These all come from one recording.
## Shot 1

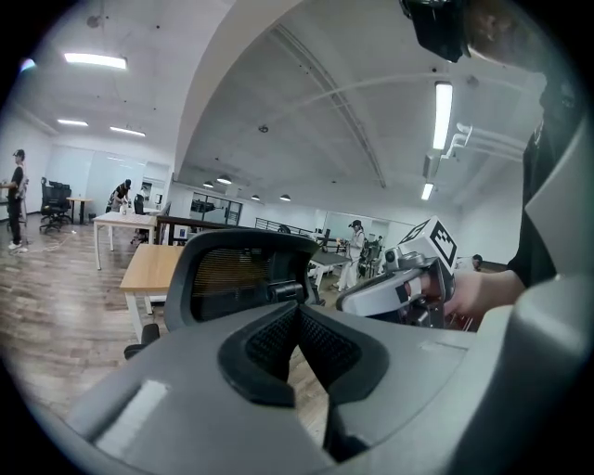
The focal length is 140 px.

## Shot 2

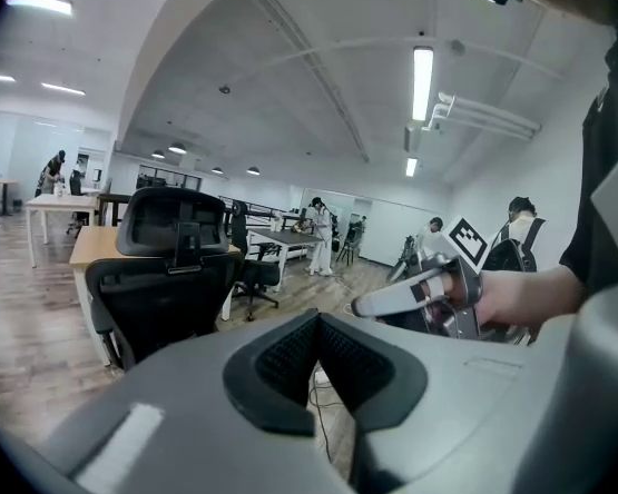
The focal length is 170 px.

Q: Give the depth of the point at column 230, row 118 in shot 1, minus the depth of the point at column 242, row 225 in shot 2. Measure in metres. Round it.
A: 0.9m.
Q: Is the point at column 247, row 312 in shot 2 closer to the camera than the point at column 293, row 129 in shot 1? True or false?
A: True.
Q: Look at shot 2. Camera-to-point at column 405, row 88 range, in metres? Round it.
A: 1.8m.
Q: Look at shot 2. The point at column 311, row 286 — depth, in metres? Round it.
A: 2.9m.
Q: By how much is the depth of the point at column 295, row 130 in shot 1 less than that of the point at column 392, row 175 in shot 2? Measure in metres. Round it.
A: 2.0m.
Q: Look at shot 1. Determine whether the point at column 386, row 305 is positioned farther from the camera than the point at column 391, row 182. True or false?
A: False.
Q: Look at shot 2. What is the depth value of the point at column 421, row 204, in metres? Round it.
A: 4.7m.
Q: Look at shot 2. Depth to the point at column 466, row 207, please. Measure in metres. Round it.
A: 3.0m.
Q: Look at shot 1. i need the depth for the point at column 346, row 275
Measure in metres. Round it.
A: 3.0m.
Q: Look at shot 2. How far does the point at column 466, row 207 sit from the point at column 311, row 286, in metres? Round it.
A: 4.0m.
